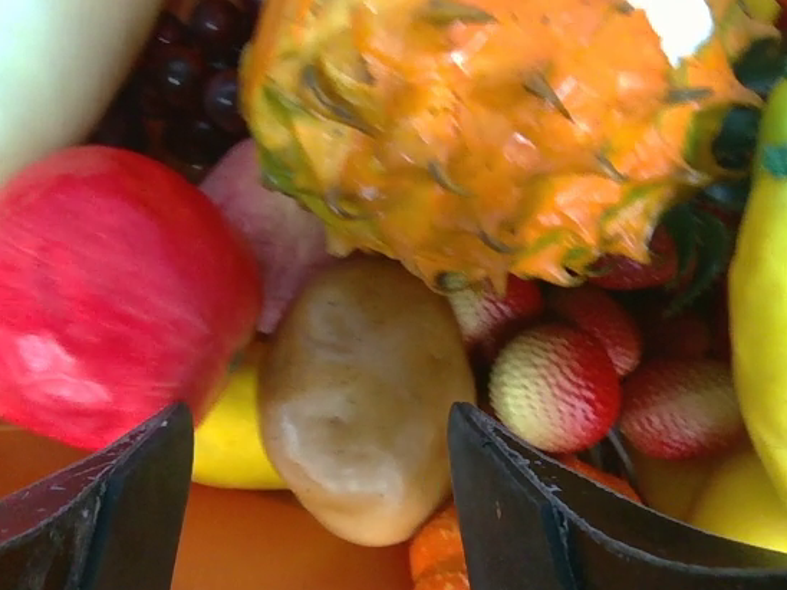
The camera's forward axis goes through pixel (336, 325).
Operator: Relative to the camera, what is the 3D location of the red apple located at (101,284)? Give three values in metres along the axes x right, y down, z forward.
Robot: (-0.052, -0.009, 0.137)
